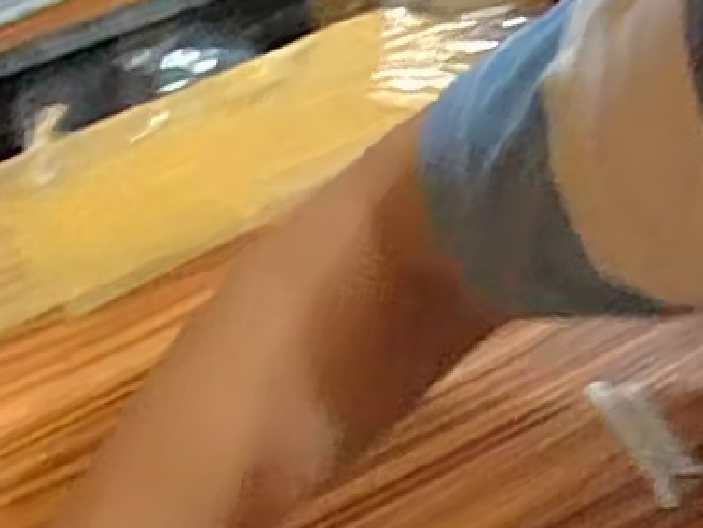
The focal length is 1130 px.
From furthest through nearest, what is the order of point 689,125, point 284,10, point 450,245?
point 284,10
point 450,245
point 689,125

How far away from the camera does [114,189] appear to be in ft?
2.147

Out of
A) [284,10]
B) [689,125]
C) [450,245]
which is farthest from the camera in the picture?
[284,10]

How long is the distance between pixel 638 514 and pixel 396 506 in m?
0.128

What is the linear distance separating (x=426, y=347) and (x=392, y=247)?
42mm

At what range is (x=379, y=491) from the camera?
0.587 metres

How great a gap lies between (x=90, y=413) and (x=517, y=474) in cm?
23.0

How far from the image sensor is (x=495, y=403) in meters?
0.601

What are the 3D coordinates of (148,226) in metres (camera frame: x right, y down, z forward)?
(-0.116, -0.021, 0.648)

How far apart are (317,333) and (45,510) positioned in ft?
0.826

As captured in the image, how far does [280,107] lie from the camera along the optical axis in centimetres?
68.4

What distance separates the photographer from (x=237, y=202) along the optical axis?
0.659 meters

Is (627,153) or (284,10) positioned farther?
(284,10)

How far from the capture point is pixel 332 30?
69.6 centimetres

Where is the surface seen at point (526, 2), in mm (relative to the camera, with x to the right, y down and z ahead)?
(113, -168, 725)

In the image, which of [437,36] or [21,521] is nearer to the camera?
[21,521]

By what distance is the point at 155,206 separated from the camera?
65.4 centimetres

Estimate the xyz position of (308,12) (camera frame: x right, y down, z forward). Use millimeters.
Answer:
(-29, -172, 779)

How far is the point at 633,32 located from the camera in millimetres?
297

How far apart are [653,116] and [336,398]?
6.60 inches

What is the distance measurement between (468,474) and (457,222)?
0.242 metres

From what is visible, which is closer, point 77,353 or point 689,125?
point 689,125

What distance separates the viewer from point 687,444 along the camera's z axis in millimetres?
592
